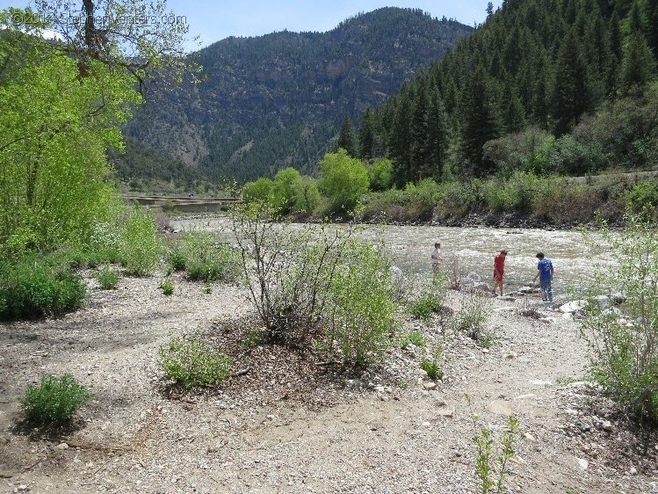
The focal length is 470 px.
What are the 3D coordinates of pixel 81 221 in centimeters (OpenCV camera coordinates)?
(-690, -72, 1314)

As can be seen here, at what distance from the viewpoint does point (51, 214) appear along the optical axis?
12.0m

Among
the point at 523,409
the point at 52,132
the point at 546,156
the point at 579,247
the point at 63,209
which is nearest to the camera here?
the point at 523,409

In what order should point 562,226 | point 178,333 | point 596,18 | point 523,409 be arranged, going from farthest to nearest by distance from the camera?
1. point 596,18
2. point 562,226
3. point 178,333
4. point 523,409

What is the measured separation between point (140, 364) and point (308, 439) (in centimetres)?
316

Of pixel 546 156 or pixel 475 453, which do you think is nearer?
pixel 475 453

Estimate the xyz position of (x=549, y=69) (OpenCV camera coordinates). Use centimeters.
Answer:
(3154, -2544, 6746)

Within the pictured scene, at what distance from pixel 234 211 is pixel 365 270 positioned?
249 cm

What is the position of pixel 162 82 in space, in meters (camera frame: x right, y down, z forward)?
(-4.00, -3.95, 11.31)

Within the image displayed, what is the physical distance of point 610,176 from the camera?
37299 mm

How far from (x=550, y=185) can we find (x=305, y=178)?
123 ft

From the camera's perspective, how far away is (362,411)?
5934 mm

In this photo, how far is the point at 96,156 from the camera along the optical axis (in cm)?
1421

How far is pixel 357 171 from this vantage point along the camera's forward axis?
64003mm

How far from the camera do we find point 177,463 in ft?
15.5

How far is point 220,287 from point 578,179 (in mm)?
36704

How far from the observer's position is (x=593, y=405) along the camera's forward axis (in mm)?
6237

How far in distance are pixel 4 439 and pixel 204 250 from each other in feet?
36.5

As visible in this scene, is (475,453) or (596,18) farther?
(596,18)

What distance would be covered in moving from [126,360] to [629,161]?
49564mm

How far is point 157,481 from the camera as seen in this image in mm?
4425

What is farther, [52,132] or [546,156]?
[546,156]

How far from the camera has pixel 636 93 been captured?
4999 centimetres
